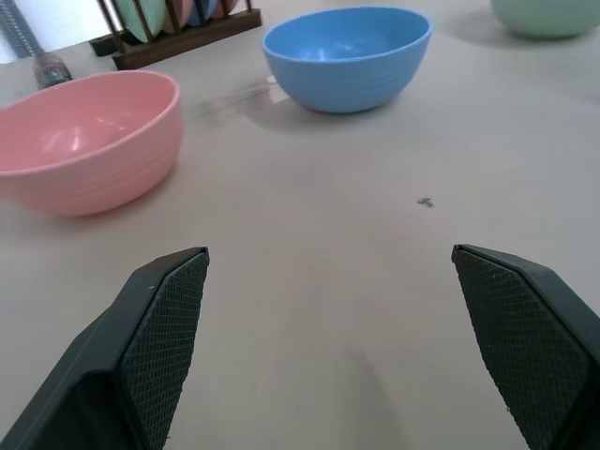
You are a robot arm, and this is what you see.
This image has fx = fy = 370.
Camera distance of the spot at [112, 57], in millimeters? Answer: Close to 459 millimeters.
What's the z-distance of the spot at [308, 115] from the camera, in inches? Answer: I'd estimate 12.4 inches.
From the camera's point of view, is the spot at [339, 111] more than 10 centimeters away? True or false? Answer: True.
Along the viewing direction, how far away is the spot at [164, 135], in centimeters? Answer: I'd say 22.9 centimeters.
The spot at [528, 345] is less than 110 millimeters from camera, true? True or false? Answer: True.
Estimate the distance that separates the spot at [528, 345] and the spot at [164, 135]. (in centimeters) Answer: Roughly 21.8 centimeters in a straight line.
